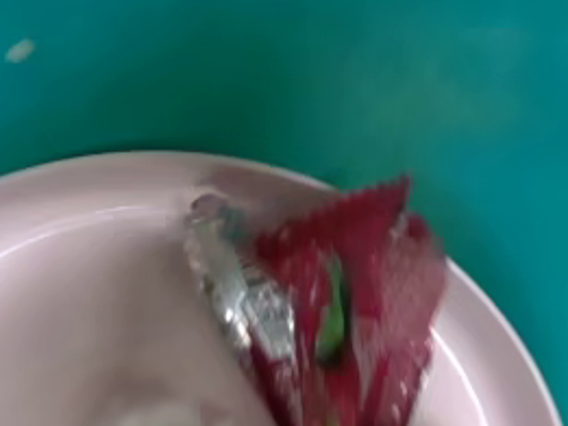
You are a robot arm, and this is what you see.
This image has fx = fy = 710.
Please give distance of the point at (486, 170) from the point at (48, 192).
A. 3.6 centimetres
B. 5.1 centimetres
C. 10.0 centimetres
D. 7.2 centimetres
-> C
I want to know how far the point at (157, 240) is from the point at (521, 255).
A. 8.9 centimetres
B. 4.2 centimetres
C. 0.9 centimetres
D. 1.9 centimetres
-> A
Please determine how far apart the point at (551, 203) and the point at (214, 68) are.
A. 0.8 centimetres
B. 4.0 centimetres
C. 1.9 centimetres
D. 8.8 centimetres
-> D
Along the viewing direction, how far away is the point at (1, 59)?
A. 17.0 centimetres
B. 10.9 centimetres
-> A
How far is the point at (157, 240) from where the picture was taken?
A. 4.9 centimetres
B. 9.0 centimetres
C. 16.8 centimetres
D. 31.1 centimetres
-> C
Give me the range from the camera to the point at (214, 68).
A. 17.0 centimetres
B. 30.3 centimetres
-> A
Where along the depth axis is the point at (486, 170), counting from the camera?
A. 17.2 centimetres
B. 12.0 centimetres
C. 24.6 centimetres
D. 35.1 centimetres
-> A
